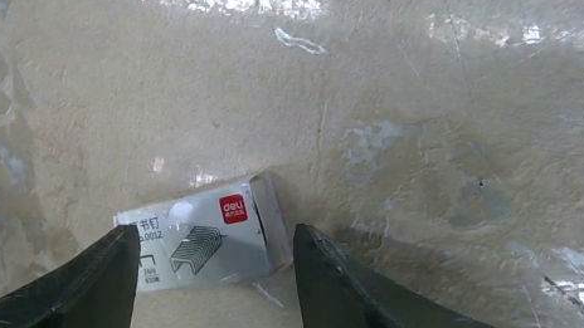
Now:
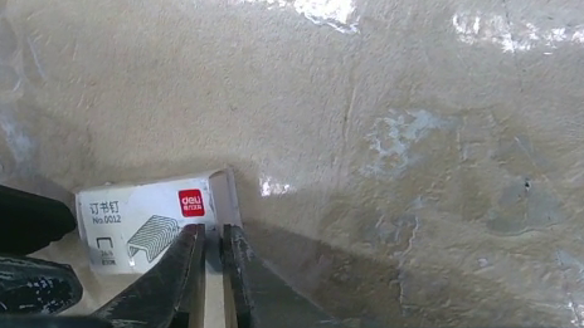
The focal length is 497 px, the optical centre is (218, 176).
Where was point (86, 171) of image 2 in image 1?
[79, 188]
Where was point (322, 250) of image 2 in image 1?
hidden
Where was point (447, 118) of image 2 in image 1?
[408, 127]
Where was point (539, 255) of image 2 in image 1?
[495, 246]
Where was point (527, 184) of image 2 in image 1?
[481, 183]
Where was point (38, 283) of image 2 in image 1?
moved
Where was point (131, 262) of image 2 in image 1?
moved
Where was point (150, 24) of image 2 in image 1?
[135, 49]
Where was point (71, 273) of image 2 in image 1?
moved
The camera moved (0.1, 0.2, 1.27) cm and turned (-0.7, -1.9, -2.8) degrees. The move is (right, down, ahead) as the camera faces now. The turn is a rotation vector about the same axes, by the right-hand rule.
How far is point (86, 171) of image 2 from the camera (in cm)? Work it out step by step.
In image 1: (79, 188)
Lens distortion: small
Corrected for the turn = (79, 188) rotated by (0.7, 1.9, 2.8) degrees = (96, 176)
Parallax in x = 96 - 86 = 10 px
Pixels from centre = 96 - 218 = -122 px
Depth = (focal length * move right - pixels from centre * move ahead) / parallax = (497 * 0.1 - (-122) * 1.27) / 10 = (49.7 - (-154.94)) / 10 = 204.64 / 10 = 20.5 cm
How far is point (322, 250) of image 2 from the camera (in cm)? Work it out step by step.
In image 1: hidden, so can't triangulate
Depth ≈ 14.8 cm
